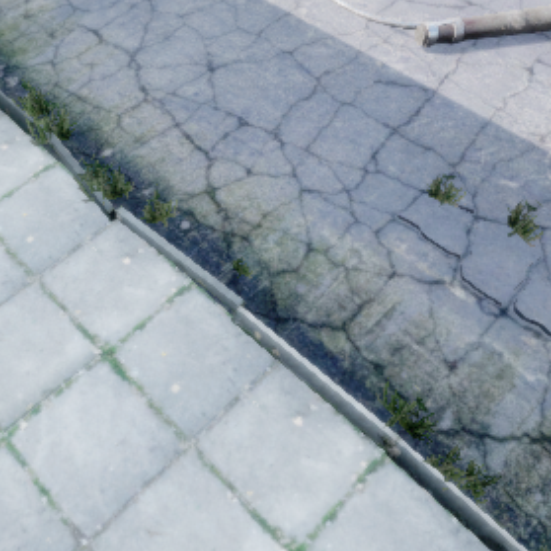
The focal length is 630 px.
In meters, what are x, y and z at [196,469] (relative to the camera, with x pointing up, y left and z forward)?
(-1.39, 0.61, 4.69)

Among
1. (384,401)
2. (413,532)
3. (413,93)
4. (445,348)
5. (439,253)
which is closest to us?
(413,532)

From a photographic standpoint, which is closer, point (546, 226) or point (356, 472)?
point (356, 472)

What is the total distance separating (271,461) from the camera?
15.7ft

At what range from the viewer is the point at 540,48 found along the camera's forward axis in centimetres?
750

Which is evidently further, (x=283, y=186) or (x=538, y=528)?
(x=283, y=186)

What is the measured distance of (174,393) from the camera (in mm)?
4958

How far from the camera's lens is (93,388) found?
490 centimetres

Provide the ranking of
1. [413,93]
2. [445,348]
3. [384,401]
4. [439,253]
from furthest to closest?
[413,93] → [439,253] → [445,348] → [384,401]

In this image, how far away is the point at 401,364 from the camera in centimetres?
531

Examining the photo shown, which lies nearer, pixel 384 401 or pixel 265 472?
pixel 265 472

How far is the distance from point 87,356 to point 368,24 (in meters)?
5.11

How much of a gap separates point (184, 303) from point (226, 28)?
12.3ft

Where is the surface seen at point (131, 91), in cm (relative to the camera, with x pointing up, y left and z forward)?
(204, 161, 670)

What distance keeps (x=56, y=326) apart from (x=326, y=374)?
224 centimetres

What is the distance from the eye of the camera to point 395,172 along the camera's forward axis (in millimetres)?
6367

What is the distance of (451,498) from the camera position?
470 cm

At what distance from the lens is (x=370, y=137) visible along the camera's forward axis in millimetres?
6595

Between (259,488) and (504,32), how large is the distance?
5.60 m

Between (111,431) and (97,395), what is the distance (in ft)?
1.01

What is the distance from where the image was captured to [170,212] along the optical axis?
19.3ft

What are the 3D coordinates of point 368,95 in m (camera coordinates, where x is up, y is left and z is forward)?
(1.93, -0.93, 6.91)

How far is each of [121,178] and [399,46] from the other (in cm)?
368
